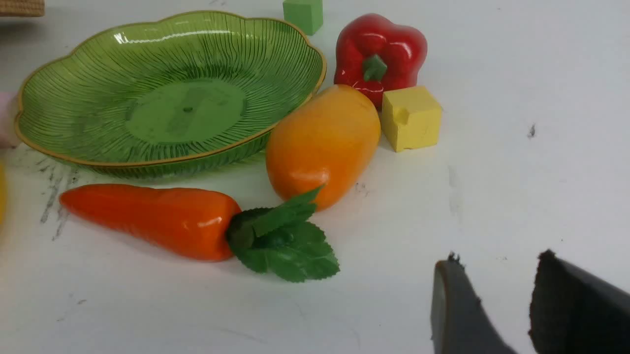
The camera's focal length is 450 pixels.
Q: Say the depth of point (395, 87). [metres]
A: 0.357 m
Q: Which one is closer to the lens, point (340, 194) or point (456, 102), in this image?
A: point (340, 194)
Q: Find the distance between point (95, 16) and the camera. [metres]
A: 0.579 m
